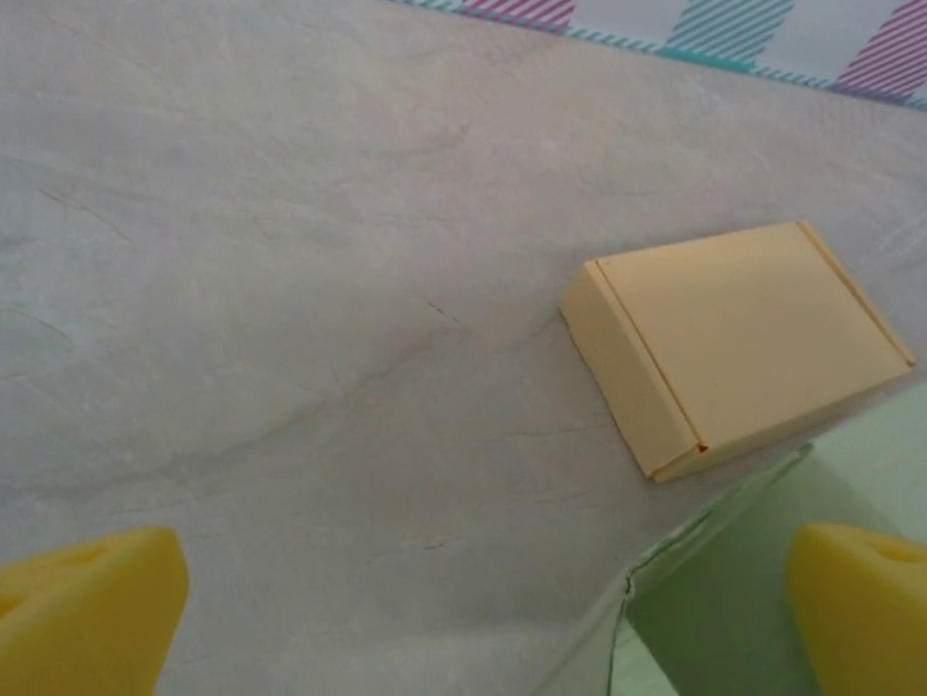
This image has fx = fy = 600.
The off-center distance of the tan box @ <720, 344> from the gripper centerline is 11.2 cm to the right.
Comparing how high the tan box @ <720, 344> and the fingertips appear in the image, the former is higher.
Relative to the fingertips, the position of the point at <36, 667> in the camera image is lower.
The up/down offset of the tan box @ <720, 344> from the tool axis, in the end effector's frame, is 5.5 cm down.
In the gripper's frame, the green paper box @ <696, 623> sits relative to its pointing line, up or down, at 1.9 cm down.
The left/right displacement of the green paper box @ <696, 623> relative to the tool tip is 3.7 cm to the right.
